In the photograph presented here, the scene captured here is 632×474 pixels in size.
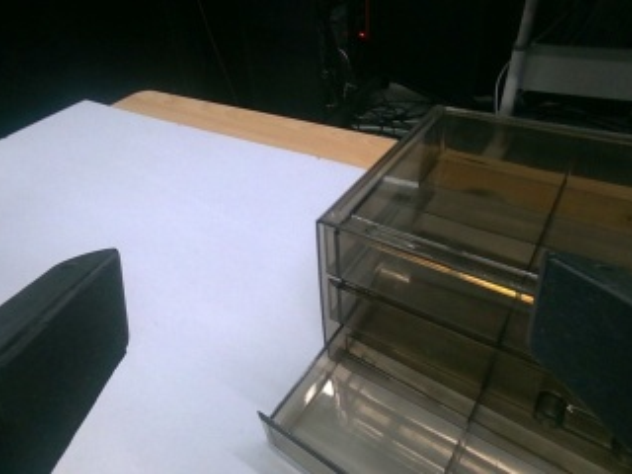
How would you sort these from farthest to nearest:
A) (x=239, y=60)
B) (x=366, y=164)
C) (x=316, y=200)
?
1. (x=239, y=60)
2. (x=366, y=164)
3. (x=316, y=200)

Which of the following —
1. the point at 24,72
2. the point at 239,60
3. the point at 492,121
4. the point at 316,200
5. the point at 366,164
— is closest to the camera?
the point at 492,121

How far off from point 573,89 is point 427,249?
1.673m

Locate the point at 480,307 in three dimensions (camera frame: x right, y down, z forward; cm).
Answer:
(6.0, 2.6, 16.4)

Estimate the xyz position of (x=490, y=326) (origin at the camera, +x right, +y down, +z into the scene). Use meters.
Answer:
(0.065, 0.034, 0.167)

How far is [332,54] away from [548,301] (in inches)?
76.82

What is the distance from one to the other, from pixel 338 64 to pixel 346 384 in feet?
6.170

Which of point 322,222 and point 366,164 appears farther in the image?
point 366,164

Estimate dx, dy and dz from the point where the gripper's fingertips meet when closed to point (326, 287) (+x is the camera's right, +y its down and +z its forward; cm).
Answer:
(0.6, 1.8, 9.7)

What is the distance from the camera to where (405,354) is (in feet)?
0.679

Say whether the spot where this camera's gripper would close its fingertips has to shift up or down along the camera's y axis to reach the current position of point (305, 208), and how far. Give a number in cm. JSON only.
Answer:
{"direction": "up", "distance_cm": 3.1}

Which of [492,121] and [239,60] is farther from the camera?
[239,60]

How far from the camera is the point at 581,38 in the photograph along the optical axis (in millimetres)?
1718

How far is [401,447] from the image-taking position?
21.1cm

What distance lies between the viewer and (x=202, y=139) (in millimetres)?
482

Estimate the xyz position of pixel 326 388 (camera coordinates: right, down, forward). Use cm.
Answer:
(0.6, 8.3, 23.6)

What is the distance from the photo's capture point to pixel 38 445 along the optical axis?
58 mm

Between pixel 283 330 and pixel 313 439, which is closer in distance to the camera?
pixel 313 439

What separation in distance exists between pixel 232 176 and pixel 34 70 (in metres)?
0.925

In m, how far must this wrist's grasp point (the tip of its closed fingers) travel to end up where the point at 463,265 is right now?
0.072

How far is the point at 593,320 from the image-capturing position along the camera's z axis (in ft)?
0.248

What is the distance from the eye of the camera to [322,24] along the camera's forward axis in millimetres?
1733

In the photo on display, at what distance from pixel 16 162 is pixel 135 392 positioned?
37.5cm

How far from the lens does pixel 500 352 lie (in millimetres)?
172

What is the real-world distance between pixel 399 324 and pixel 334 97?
1880 mm

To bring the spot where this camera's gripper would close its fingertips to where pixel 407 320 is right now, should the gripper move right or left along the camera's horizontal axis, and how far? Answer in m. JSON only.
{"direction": "right", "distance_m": 0.041}

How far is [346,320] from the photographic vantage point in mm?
217
